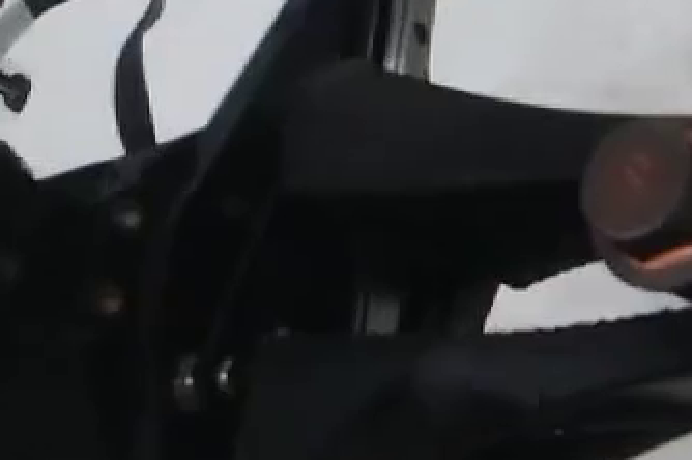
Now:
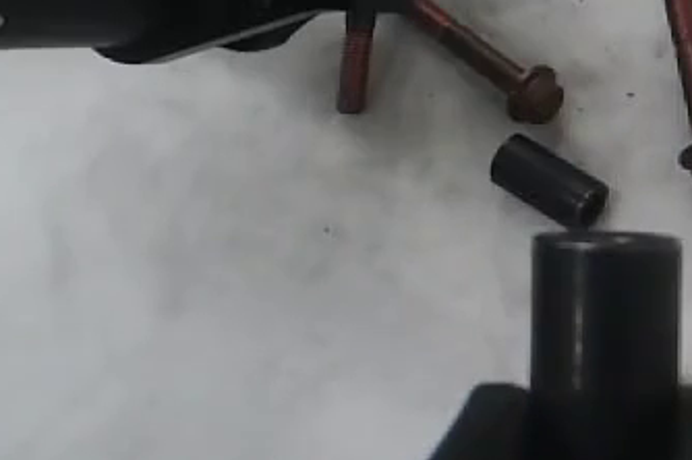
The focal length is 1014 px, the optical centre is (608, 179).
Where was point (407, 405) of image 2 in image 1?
out of view
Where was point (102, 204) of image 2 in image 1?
out of view
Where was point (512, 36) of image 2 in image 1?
out of view
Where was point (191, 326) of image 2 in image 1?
out of view
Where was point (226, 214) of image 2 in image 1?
out of view
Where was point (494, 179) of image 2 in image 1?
out of view
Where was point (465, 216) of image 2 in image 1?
out of view
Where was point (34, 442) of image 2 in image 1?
out of view
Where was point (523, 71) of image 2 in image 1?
out of view
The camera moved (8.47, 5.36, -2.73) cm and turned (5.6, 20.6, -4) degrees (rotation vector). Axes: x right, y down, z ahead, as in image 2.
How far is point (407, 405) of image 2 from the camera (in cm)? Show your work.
Match in image 1: out of view, so can't triangulate
Depth ≈ 31.7 cm
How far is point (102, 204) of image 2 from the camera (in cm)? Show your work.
Match in image 1: out of view, so can't triangulate
Depth ≈ 36.0 cm
